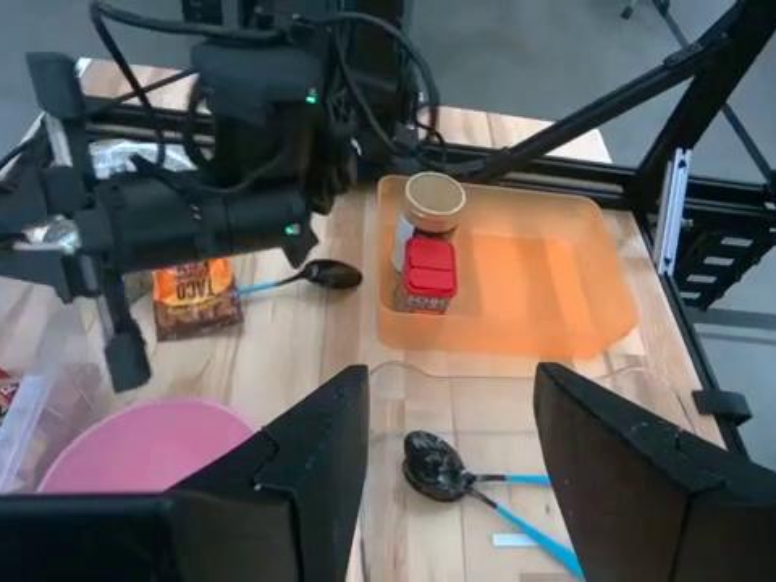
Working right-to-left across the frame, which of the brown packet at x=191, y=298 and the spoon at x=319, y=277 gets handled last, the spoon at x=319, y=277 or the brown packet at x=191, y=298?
The brown packet.
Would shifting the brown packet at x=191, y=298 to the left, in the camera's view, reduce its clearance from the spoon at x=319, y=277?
No.
